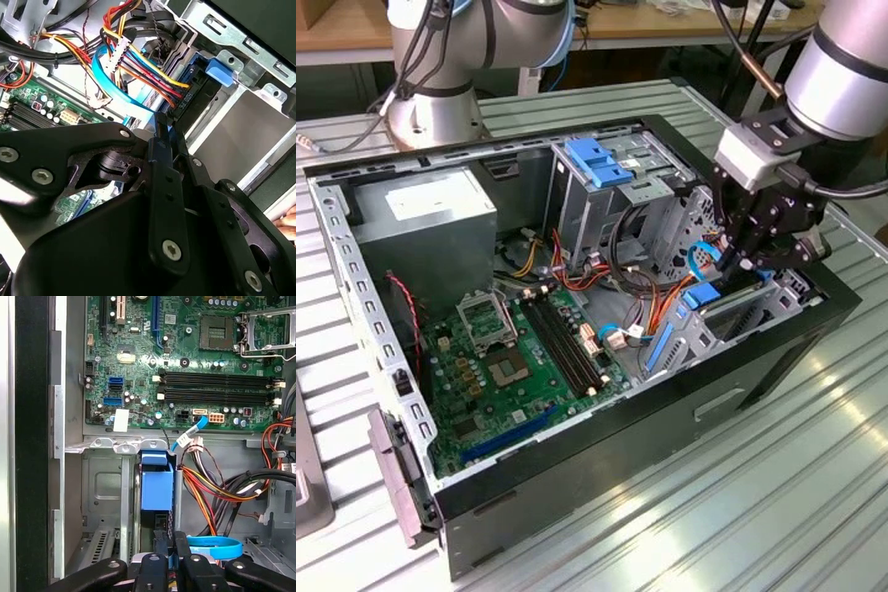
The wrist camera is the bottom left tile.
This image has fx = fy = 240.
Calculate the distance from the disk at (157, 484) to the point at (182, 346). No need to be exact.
approx. 20 cm
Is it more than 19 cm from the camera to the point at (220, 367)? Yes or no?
yes
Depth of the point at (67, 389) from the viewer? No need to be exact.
approx. 24 cm
